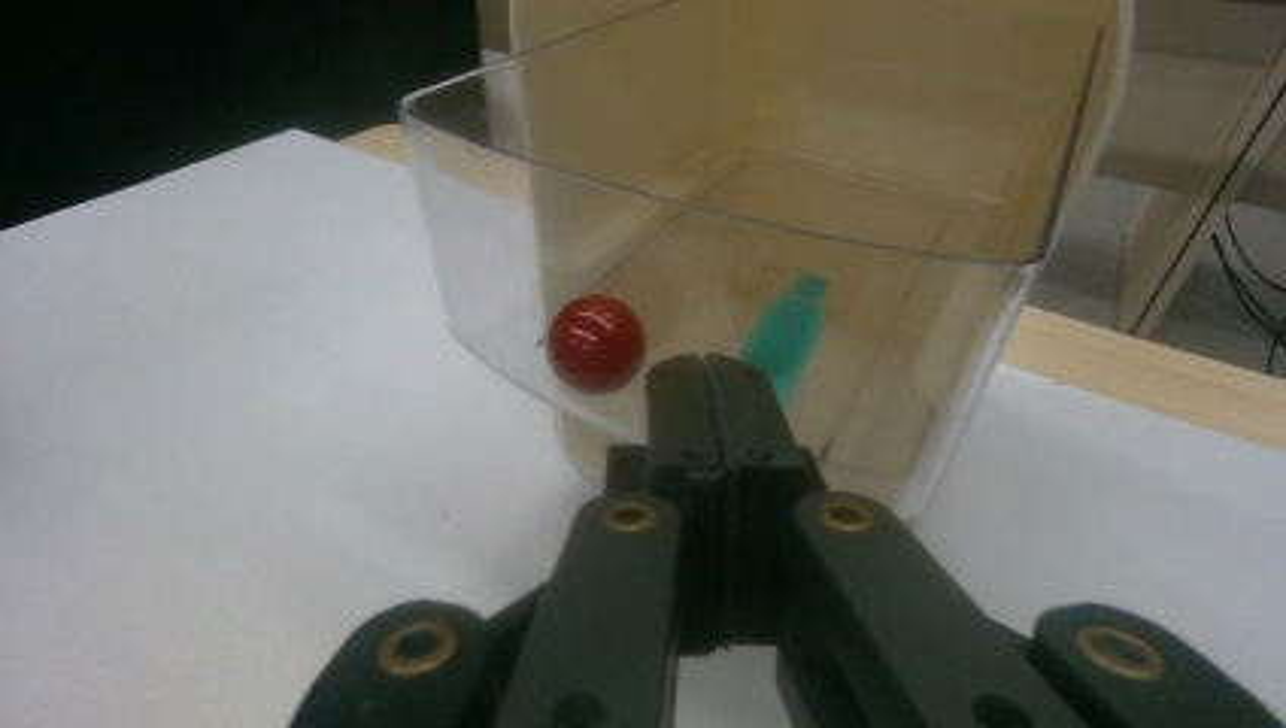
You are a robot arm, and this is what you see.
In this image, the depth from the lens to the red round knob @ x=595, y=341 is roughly 9.0 cm.
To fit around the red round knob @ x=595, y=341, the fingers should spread 1.4 cm.
